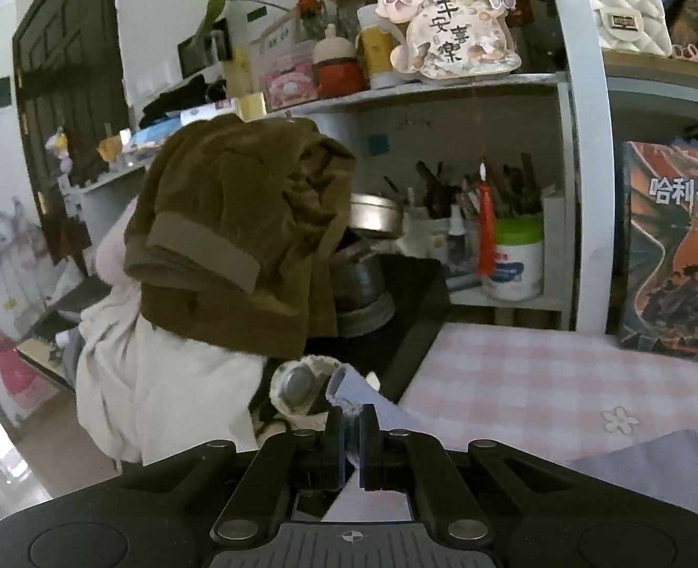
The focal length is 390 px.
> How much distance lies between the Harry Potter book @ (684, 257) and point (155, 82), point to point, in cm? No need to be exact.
128 centimeters
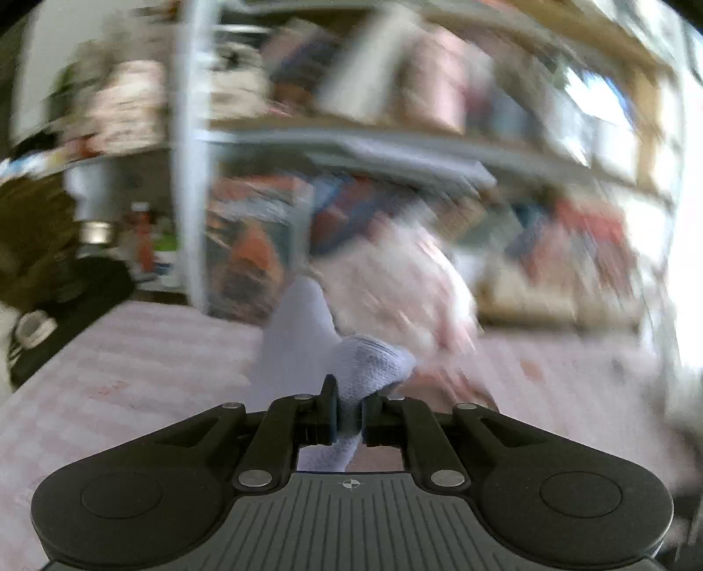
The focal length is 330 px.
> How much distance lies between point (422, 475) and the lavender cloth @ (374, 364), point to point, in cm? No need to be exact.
7 centimeters
